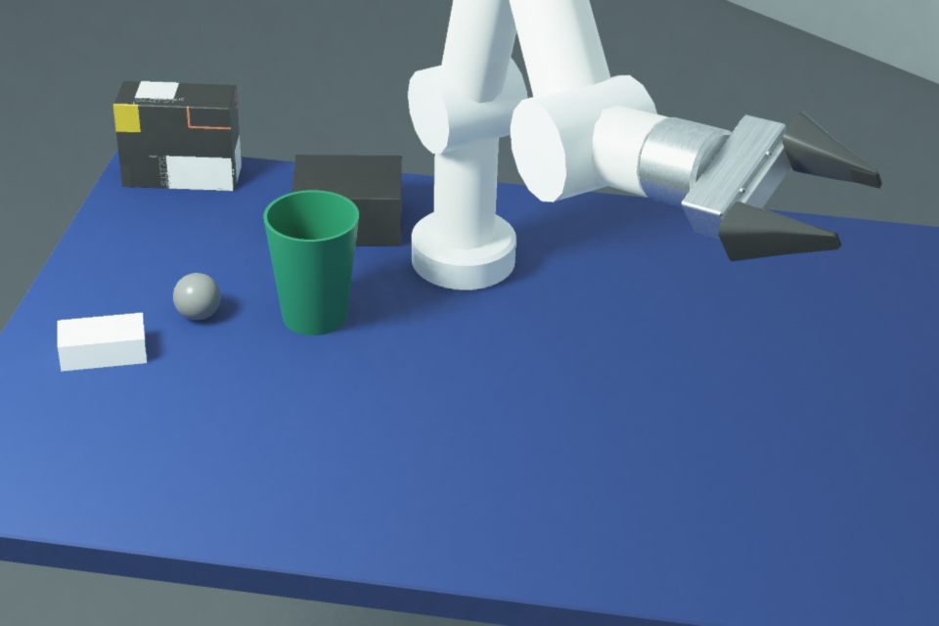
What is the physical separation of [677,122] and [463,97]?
360 millimetres

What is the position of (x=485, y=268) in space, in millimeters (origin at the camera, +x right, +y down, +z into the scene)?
(15, -42, 1585)

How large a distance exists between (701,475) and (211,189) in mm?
621

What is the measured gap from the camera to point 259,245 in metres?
1.653

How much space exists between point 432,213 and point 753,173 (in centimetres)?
55.9

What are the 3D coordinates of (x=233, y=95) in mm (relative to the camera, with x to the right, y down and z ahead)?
(-236, -218, 1698)

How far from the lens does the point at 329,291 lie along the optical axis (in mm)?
1505

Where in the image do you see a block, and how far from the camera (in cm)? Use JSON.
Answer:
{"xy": [101, 341], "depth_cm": 147.6}

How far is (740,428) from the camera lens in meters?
1.444

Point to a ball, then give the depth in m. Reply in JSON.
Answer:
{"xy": [197, 296], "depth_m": 1.522}

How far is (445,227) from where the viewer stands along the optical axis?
1585mm

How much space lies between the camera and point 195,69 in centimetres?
374.8

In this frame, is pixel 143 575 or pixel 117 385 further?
pixel 117 385

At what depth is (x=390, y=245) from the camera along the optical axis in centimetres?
165.5

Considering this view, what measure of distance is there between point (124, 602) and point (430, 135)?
117.0 centimetres

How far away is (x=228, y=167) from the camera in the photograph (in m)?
1.715

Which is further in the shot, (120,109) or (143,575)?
(120,109)

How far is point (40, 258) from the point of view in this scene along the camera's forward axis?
3135 millimetres

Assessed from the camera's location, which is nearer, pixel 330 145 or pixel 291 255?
pixel 291 255
